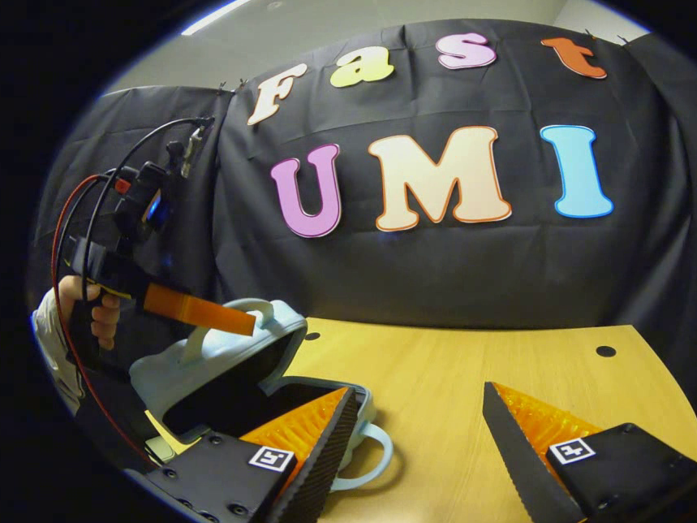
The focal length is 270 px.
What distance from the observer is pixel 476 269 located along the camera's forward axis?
2.117 ft

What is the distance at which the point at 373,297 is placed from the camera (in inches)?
31.71

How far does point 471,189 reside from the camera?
2.043 ft

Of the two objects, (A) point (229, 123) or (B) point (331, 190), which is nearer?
(B) point (331, 190)

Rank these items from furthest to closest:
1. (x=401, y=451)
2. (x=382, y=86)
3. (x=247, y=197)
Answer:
(x=247, y=197) > (x=382, y=86) > (x=401, y=451)

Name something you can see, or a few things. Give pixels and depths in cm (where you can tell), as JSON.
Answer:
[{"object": "worktop", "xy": [466, 403], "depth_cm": 39.9}, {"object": "suitcase", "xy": [221, 371]}]

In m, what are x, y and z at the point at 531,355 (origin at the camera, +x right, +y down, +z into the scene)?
(0.433, 0.260, 0.477)

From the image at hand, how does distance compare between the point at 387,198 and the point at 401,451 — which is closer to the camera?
the point at 401,451

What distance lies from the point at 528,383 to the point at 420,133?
793 millimetres

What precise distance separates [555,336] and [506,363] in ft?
0.661

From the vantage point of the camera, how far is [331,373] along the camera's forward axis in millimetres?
592

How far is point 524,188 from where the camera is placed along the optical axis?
55.3 centimetres

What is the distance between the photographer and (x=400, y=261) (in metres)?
0.744

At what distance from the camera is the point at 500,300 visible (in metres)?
0.625

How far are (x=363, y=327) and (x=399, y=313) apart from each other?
0.437ft

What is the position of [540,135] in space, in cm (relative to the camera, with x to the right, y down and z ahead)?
(49.9, -42.8, 50.2)

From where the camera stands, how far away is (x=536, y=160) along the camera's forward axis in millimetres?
523

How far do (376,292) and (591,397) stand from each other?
2.209 ft
